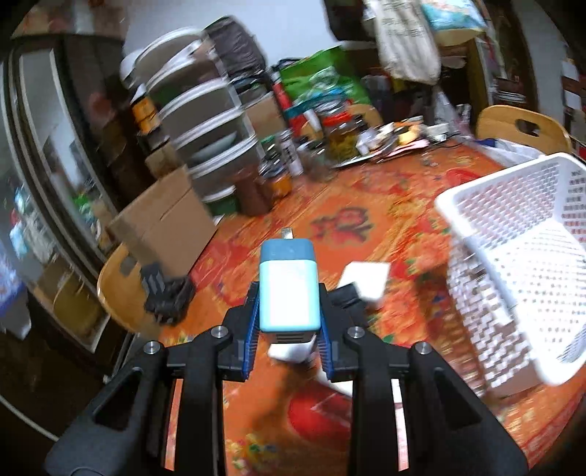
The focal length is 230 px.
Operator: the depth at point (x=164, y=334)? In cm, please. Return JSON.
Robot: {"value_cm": 38.1}
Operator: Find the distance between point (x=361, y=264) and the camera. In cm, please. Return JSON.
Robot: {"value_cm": 30.0}
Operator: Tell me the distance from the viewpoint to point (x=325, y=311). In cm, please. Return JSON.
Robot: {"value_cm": 8.9}
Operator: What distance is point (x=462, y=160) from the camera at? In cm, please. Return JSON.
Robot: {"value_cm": 43.8}
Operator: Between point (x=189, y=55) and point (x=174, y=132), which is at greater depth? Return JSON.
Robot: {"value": "point (x=174, y=132)"}
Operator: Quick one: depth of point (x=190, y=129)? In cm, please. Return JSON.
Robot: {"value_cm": 54.0}
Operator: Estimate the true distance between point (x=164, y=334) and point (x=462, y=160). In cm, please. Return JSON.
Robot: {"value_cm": 82.2}
